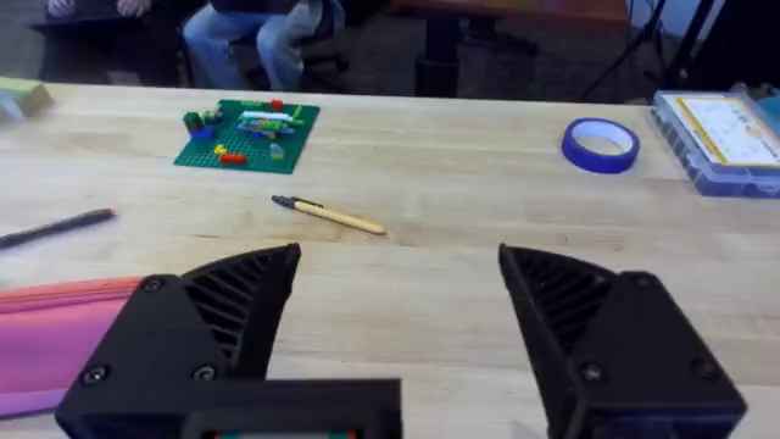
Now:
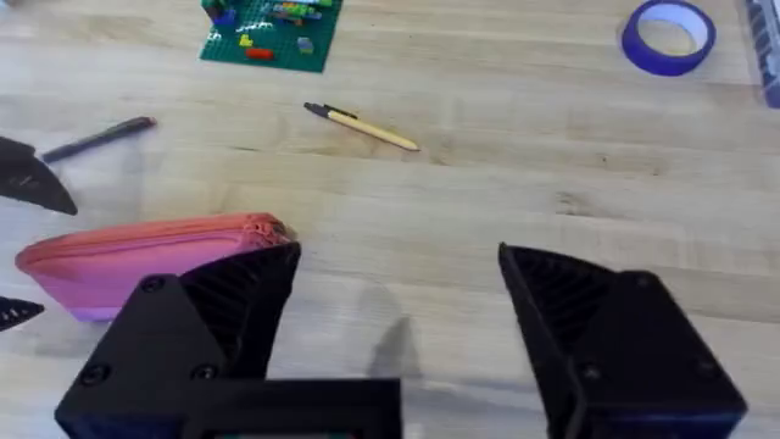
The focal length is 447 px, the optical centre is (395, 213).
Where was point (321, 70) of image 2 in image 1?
[290, 171]
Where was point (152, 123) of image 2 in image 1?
[113, 215]
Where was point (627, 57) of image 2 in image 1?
[568, 160]
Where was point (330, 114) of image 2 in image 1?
[297, 204]
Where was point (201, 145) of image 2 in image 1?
[161, 234]
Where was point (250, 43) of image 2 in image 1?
[224, 151]
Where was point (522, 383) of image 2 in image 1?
out of view
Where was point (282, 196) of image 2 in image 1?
hidden
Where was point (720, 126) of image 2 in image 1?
[664, 210]
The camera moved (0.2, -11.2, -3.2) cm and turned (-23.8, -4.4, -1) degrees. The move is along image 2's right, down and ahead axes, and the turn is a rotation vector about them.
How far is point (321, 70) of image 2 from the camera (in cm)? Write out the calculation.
In image 1: (290, 171)
Lens distortion: small
Without the rotation = (290, 171) rotated by (23.8, 4.4, 1) degrees = (317, -36)
Disparity in y = -36 - 70 = -106 px
Pixels from centre = -36 - 213 = -249 px
Depth = (focal length * move down - pixels from centre * move ahead) / disparity = (447 * (-11.2) - (-249) * (-3.2)) / (-106) = (-5006.4 - 796.8) / (-106) = -5803.2 / (-106) = 54.7 cm
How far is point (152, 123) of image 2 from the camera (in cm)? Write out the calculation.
In image 1: (113, 215)
Lens distortion: small
Without the rotation = (113, 215) rotated by (23.8, 4.4, 1) degrees = (138, 18)
Disparity in y = 18 - 123 = -105 px
Pixels from centre = 18 - 213 = -195 px
Depth = (focal length * move down - pixels from centre * move ahead) / disparity = (447 * (-11.2) - (-195) * (-3.2)) / (-105) = (-5006.4 - 624) / (-105) = -5630.4 / (-105) = 53.6 cm
